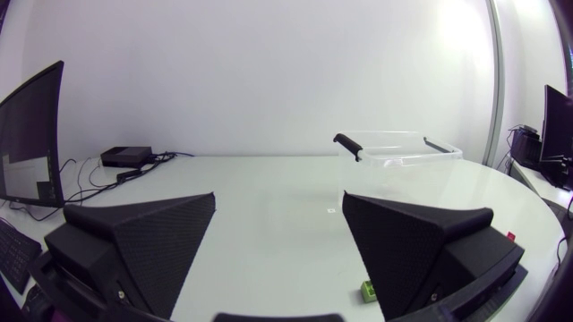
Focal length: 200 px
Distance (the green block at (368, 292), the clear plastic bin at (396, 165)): 8.0 in
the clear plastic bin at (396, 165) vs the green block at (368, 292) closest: the green block
